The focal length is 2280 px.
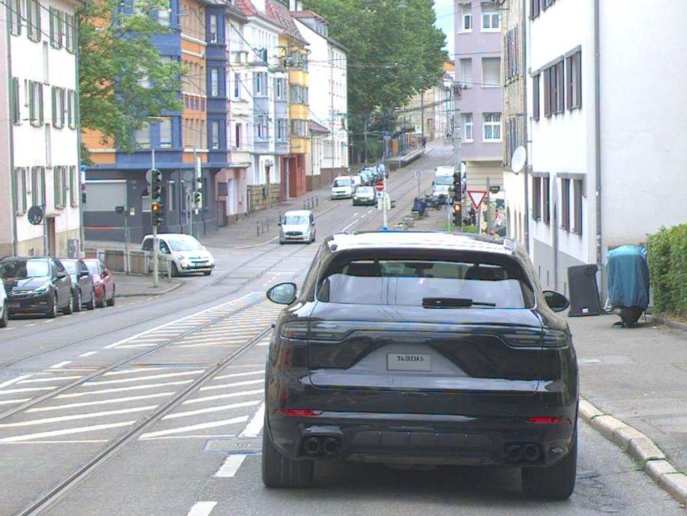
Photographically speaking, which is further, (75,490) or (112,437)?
(112,437)

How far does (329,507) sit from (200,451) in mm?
3469

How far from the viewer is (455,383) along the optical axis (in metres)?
13.3

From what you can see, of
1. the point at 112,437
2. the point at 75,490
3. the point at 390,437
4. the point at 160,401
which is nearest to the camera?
the point at 390,437

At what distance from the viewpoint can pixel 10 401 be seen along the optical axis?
2265 centimetres

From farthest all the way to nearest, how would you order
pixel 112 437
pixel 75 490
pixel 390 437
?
1. pixel 112 437
2. pixel 75 490
3. pixel 390 437

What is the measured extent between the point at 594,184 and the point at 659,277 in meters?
16.3

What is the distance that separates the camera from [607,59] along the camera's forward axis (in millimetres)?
49855

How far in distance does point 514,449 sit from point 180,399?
9406mm

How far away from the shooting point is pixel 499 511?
13358mm

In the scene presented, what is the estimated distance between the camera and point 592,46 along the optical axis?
53252 millimetres

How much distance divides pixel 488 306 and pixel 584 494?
1.49 m

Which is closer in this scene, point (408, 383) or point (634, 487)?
point (408, 383)

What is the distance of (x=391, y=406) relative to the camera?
1324 cm

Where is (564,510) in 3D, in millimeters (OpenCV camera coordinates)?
(1342, 1515, 13741)

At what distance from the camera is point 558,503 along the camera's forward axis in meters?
14.0

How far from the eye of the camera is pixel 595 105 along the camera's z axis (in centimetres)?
5282

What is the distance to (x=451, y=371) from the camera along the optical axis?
1309cm

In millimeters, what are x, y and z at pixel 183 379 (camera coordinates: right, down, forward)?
(-1793, 1343, 25565)

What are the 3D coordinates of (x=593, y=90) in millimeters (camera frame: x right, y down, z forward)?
(5870, -3909, 53340)

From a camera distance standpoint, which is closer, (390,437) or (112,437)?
(390,437)

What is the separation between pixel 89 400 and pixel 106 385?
84.8 inches

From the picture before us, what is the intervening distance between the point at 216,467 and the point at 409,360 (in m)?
2.70
